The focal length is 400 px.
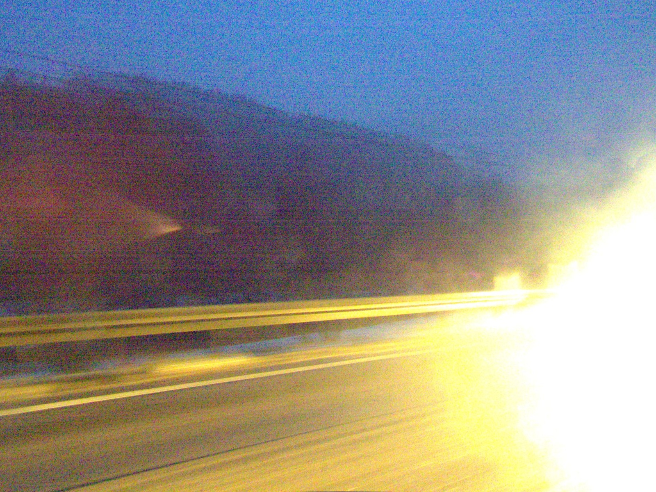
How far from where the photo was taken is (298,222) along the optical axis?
126 feet

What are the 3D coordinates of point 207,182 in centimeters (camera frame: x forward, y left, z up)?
(3631, 1063, 539)

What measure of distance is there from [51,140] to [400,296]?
77.2 feet

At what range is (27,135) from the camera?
2597 centimetres

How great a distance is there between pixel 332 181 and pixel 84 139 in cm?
2132

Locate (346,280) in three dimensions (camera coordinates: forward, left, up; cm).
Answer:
(4500, -207, -374)

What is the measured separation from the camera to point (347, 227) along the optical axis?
46918 millimetres

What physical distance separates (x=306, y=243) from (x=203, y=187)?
972 centimetres

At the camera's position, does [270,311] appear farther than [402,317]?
No

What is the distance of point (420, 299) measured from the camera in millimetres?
6980

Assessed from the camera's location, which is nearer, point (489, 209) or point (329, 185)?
point (329, 185)

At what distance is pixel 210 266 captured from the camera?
113 ft

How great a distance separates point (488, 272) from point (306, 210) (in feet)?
112

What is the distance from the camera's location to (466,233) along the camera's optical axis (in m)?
54.3

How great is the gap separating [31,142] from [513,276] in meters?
58.5

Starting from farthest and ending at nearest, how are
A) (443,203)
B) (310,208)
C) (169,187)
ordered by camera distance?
1. (443,203)
2. (310,208)
3. (169,187)

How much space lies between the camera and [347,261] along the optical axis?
47411 mm

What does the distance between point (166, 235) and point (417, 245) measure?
1540 inches

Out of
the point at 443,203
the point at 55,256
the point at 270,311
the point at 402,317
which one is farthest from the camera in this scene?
the point at 443,203

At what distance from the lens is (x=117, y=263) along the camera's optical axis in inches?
795

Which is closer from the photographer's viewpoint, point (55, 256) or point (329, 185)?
point (55, 256)

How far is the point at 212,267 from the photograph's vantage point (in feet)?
129

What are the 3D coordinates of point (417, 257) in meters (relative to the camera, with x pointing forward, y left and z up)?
(54.50, -12.22, -1.55)
